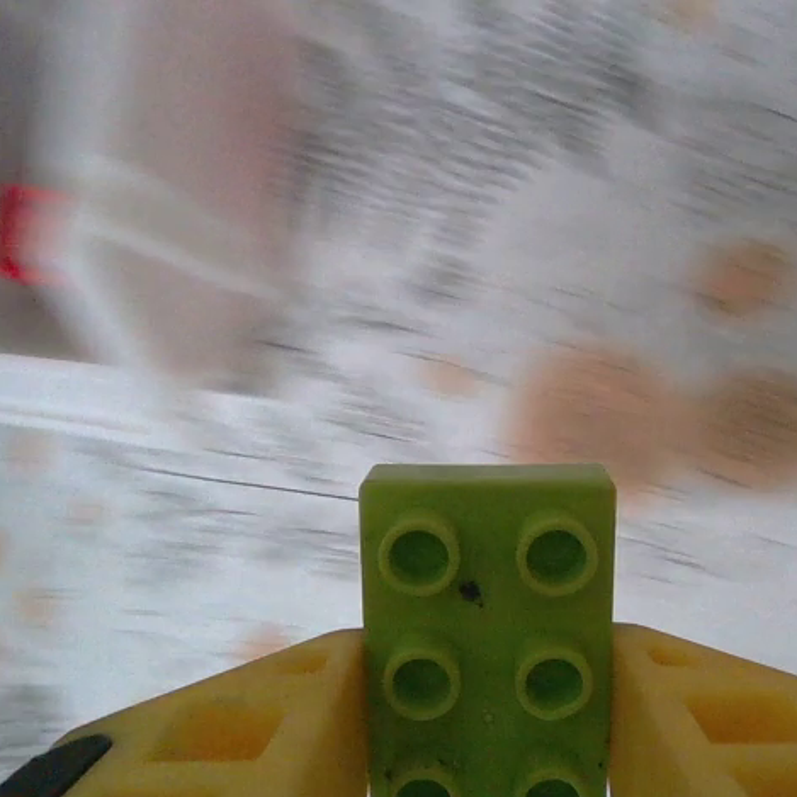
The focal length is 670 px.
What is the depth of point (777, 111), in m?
0.171
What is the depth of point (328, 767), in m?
0.066
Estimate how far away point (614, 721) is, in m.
0.082
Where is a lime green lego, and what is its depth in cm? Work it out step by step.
Pixel: (490, 638)
Endpoints: (364, 640), (610, 640)
Span in the image = 610 - 364 = 246 px
Actual span: about 3.1 cm
Depth = focal length * actual span / span in the image = 670 * 3.1 / 246 = 8.4 cm
